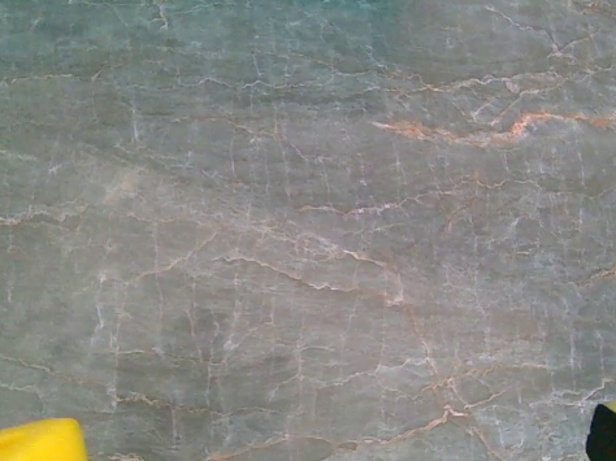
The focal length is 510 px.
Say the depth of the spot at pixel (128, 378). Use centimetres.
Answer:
24.4
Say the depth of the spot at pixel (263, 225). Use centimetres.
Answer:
27.3
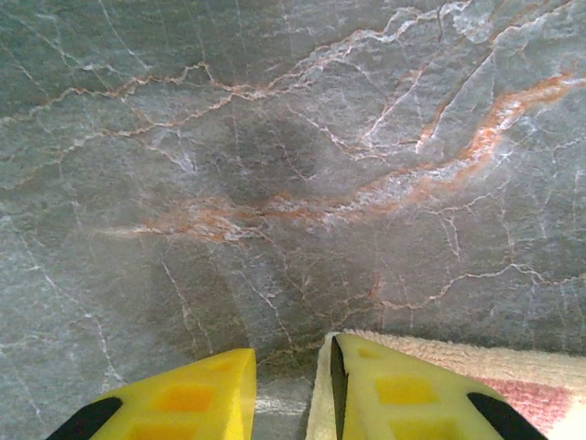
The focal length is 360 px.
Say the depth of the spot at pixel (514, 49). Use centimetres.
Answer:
8.9
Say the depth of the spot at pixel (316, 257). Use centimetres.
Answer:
9.2
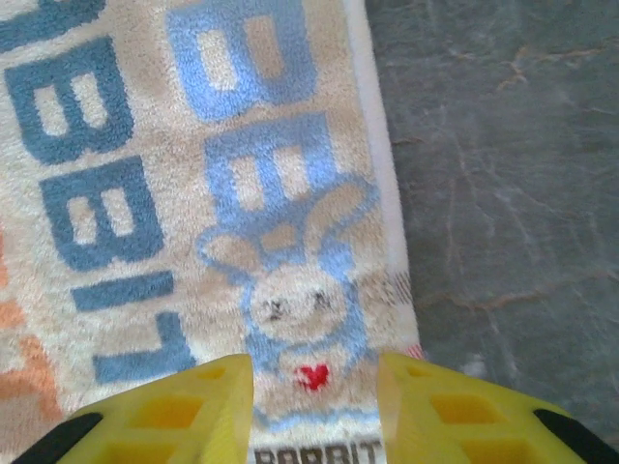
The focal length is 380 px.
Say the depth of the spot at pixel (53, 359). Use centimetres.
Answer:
14.3
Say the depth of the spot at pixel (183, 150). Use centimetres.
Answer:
12.4
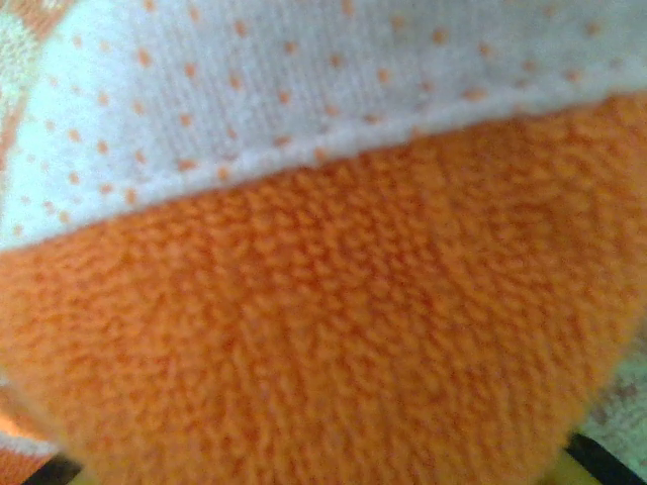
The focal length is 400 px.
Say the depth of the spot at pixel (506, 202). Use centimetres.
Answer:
5.7
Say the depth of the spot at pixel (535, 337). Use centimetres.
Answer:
5.9
